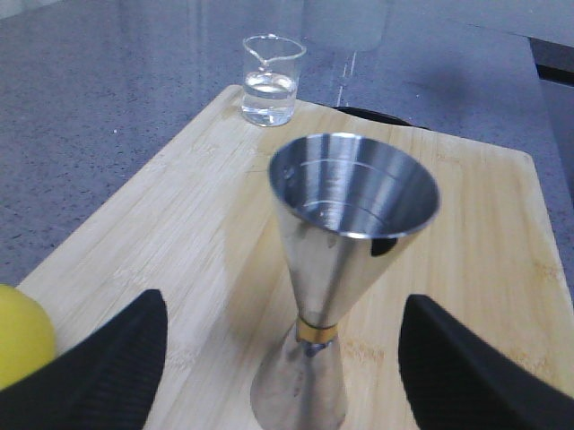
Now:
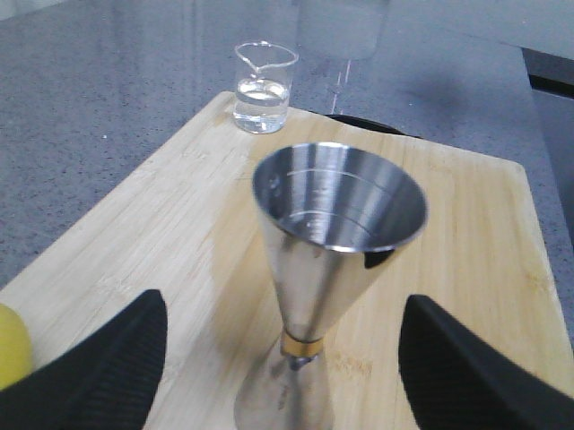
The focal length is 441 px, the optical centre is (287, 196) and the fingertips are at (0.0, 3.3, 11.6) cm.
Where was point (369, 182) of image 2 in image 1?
[381, 171]
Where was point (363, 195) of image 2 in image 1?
[376, 185]
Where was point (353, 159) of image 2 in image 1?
[366, 149]
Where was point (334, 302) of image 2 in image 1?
[347, 289]
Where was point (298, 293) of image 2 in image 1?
[313, 280]
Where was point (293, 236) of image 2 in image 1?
[309, 224]
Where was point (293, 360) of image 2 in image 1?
[308, 346]
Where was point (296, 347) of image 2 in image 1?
[311, 333]
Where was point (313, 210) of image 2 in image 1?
[326, 199]
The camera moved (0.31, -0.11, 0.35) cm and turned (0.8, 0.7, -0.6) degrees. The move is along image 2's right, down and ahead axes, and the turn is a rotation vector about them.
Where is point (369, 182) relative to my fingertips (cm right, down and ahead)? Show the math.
Same point in image 1: (381, 171)
Lens distortion: small
Without the rotation = (381, 171) rotated by (-0.8, -0.7, 0.6) degrees = (376, 178)
Disparity in x = 376 − 369 = 7 px, too small to triangulate
Estimated depth ≈ 13.6 cm
Right of the camera = (x − centre x) × depth ÷ focal length = (369 − 287) × 13.6 ÷ 441 = 2.5 cm
Down from the camera = (y − centre y) × depth ÷ focal length = (182 − 196) × 13.6 ÷ 441 = -0.4 cm
Offset = (right, down, depth) − fingertips = (2.5, -0.4, 13.6) − (0.0, 3.3, 11.6) = (2.5, -3.7, 2.0) cm
Between the fingers? no
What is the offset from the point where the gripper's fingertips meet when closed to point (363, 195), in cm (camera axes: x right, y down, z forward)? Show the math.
Same point in image 1: (376, 185)
Lens distortion: small
Without the rotation = (376, 185) rotated by (-0.8, -0.7, 0.6) degrees = (370, 192)
Disparity in x = 370 − 363 = 7 px, too small to triangulate
Estimated depth ≈ 13.7 cm
Right of the camera = (x − centre x) × depth ÷ focal length = (363 − 287) × 13.7 ÷ 441 = 2.4 cm
Down from the camera = (y − centre y) × depth ÷ focal length = (195 − 196) × 13.7 ÷ 441 = 0.0 cm
Offset = (right, down, depth) − fingertips = (2.4, 0.0, 13.7) − (0.0, 3.3, 11.6) = (2.4, -3.3, 2.1) cm
Between the fingers? no
